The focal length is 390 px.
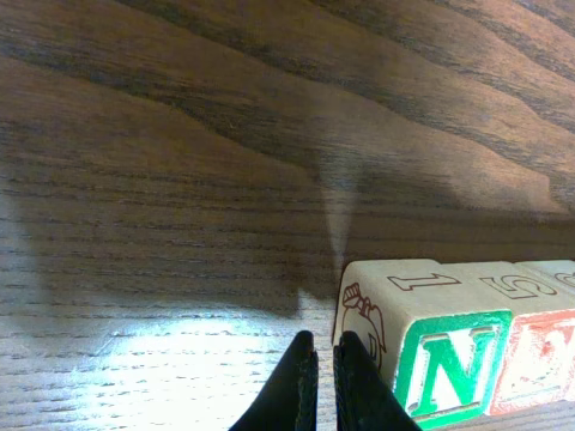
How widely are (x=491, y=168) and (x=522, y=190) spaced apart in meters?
0.016

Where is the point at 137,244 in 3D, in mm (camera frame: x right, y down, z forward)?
(-32, 6, 87)

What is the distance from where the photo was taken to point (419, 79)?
0.092m

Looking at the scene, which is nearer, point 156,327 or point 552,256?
point 156,327

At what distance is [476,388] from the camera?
86mm

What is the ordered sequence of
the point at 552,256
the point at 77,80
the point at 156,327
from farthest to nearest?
1. the point at 552,256
2. the point at 156,327
3. the point at 77,80

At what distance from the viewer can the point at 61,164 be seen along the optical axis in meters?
0.078

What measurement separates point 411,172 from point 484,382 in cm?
5.3

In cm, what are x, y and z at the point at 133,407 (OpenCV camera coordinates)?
(-3.8, 4.8, 10.0)

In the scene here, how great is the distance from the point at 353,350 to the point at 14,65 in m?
0.082

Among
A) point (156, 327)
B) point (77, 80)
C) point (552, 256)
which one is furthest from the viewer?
point (552, 256)

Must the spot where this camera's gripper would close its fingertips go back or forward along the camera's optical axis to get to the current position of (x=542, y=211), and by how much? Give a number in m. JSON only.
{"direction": "forward", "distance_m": 0.023}

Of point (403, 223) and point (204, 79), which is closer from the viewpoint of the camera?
point (204, 79)

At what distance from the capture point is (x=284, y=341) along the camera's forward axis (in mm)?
106

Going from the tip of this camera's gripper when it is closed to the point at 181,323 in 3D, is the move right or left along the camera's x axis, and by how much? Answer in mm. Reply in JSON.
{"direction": "left", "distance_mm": 33}

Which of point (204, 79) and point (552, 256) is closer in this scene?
point (204, 79)

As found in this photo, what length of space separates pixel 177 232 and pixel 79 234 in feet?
0.062

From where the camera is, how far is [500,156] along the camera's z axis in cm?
10.6

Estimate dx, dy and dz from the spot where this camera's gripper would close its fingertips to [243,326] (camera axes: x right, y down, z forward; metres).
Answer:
(-0.019, -0.005, 0.006)

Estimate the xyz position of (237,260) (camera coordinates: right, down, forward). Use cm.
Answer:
(-1.2, 1.1, 9.5)

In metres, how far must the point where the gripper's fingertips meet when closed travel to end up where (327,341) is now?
0.016

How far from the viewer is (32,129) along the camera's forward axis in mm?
75

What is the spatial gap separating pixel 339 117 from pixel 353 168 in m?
0.013

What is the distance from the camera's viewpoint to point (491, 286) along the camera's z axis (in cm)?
9.6

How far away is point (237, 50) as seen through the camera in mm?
79

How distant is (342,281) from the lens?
0.344ft

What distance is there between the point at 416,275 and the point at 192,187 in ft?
0.193
